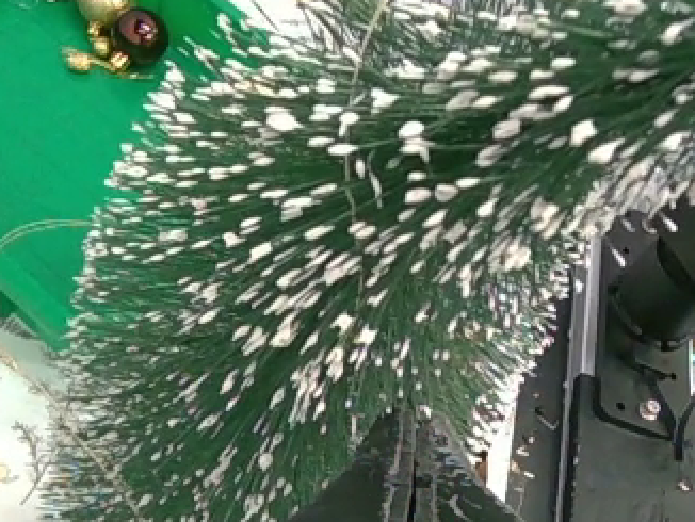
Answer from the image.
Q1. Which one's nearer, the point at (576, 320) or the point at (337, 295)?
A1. the point at (337, 295)

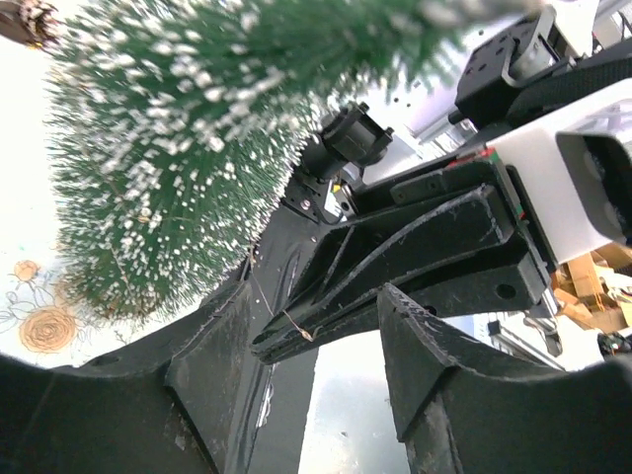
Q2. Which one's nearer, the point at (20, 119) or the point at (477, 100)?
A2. the point at (477, 100)

